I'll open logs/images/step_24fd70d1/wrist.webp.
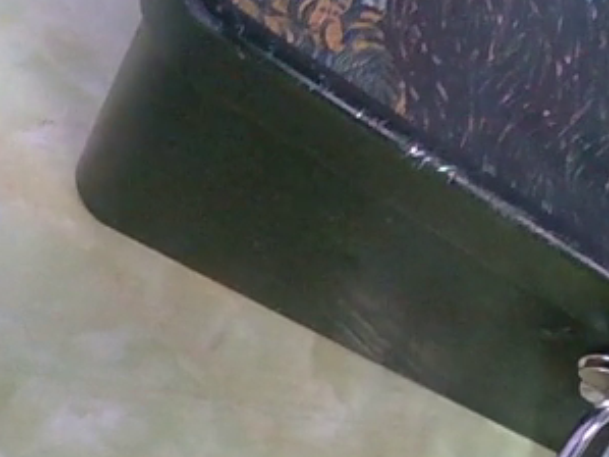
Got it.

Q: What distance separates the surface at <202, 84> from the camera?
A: 5.1 inches
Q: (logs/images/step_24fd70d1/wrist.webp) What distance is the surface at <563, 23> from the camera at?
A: 5.9 inches
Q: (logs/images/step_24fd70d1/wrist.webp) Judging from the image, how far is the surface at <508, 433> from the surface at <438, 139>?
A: 4.7 inches
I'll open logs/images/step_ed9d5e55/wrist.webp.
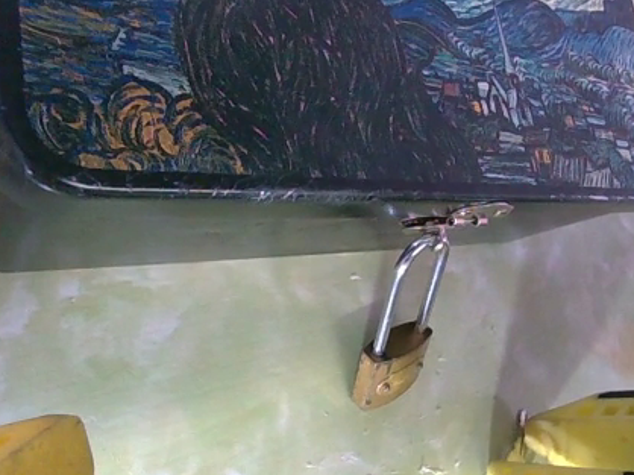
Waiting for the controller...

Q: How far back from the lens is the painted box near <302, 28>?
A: 5.4 inches
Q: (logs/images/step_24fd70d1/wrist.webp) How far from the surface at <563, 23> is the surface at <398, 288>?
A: 2.4 inches
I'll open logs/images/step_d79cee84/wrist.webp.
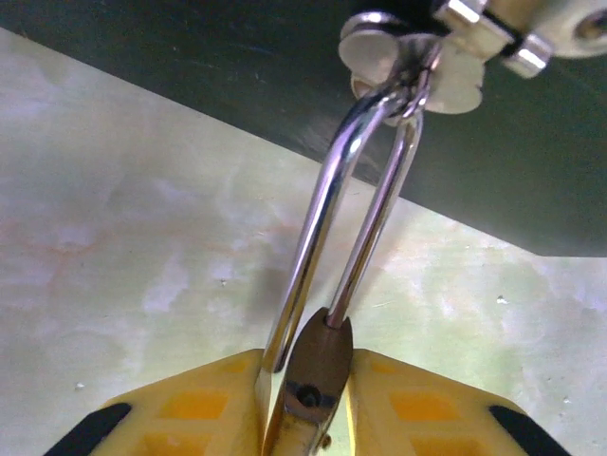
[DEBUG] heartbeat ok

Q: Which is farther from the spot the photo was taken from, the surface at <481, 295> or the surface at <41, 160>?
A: The surface at <481, 295>
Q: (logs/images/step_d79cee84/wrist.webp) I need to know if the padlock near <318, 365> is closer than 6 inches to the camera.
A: Yes
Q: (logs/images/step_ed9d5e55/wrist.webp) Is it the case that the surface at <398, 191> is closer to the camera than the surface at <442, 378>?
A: Yes
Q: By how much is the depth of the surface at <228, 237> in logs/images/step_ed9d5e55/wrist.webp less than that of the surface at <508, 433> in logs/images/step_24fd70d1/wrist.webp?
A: 2.0 inches
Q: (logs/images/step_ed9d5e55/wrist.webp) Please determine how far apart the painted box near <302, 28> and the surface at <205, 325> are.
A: 4.1 inches
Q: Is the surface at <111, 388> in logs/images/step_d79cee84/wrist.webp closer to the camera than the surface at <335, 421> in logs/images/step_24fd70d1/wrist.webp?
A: Yes
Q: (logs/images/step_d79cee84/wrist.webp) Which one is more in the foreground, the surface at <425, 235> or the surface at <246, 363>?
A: The surface at <246, 363>
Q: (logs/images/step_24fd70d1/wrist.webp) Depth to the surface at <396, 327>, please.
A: 7.2 inches
